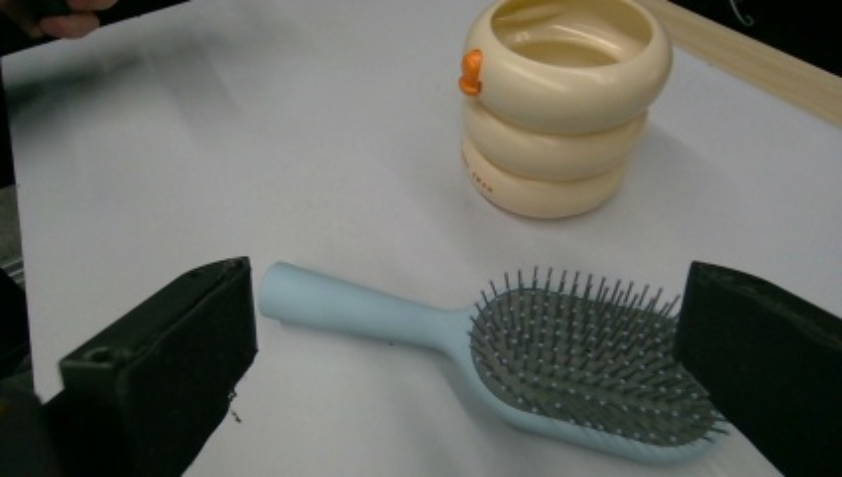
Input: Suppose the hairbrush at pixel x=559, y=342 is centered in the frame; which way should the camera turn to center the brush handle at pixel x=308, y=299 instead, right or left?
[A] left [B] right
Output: A
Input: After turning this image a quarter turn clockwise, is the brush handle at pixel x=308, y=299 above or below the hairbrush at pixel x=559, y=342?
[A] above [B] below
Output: A
